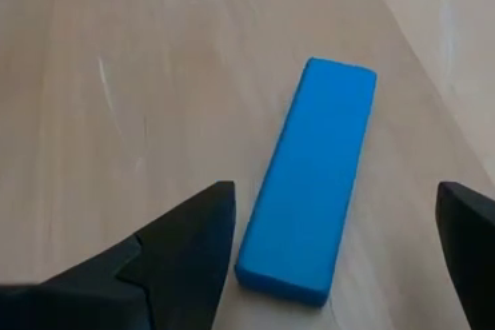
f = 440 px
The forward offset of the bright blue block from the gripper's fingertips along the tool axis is 1.5 cm.
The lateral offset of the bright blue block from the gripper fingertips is 0.6 cm to the left.
